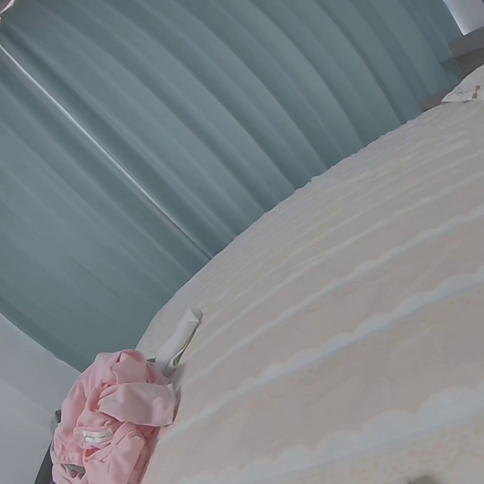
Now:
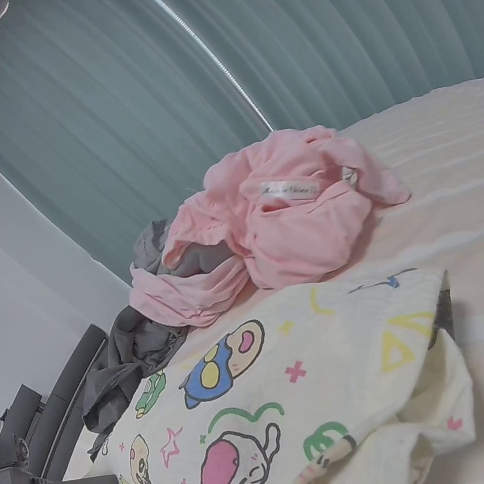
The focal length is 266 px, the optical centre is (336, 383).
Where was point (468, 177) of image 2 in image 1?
[197, 404]
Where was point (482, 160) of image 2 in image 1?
[217, 372]
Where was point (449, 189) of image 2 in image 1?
[184, 420]
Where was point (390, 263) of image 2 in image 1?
out of view
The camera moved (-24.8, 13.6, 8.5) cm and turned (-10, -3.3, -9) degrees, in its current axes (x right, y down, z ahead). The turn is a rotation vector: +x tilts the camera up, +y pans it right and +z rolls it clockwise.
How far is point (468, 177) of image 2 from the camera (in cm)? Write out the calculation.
In image 1: (197, 404)
Lens distortion: too large to triangulate
Depth by eye ≈ 18.5 cm
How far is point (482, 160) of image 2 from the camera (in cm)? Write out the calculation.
In image 1: (217, 372)
Lens distortion: too large to triangulate
Depth by eye ≈ 19.0 cm
